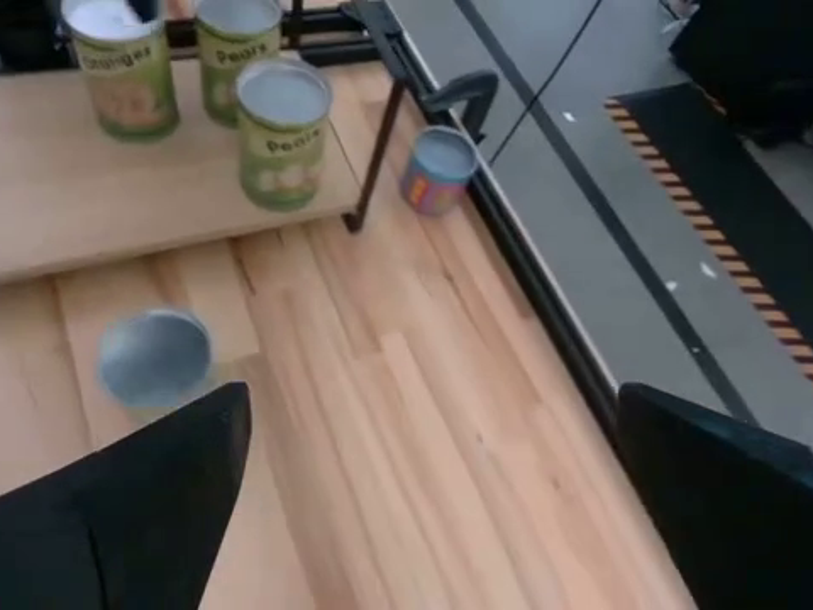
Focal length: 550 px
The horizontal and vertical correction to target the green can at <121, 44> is 20.0 centimeters to the left and 9.5 centimeters up.
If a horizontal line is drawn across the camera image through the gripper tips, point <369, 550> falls below it.
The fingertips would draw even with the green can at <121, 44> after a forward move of 32.8 centimeters.
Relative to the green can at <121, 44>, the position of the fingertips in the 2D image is lower.
